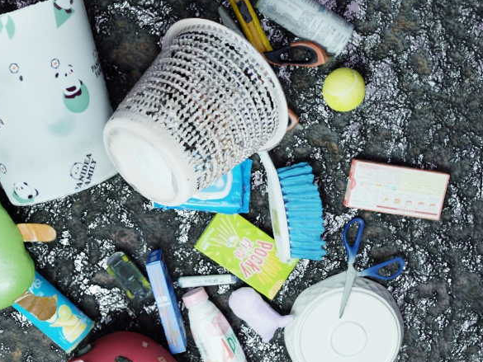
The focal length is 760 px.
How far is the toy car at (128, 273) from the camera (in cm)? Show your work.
Edges: (111, 254), (146, 299)
Physical size across the line of sight: about 9.4 cm
Size in the image = sqrt((146 - 111)^2 + (299 - 254)^2) = 57 px
Distance from the camera = focal length * physical size / size in the image = 760 * 9.4 / 57 = 125.3 cm
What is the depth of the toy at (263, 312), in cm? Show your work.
Edges: (235, 289), (277, 329)
Physical size across the line of sight: about 9.7 cm
Size in the image = sqrt((277 - 235)^2 + (329 - 289)^2) = 58 px
Distance from the camera = focal length * physical size / size in the image = 760 * 9.7 / 58 = 127.1 cm
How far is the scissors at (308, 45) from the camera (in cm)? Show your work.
Edges: (221, 6), (294, 128)
Physical size across the line of sight: about 21.8 cm
Size in the image = sqrt((294 - 221)^2 + (128 - 6)^2) = 142 px
Distance from the camera = focal length * physical size / size in the image = 760 * 21.8 / 142 = 116.7 cm
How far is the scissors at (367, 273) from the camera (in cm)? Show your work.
Edges: (344, 226), (344, 313)
Physical size across the line of sight: about 14.3 cm
Size in the image = 313 - 226 = 87 px
Distance from the camera = focal length * physical size / size in the image = 760 * 14.3 / 87 = 124.9 cm
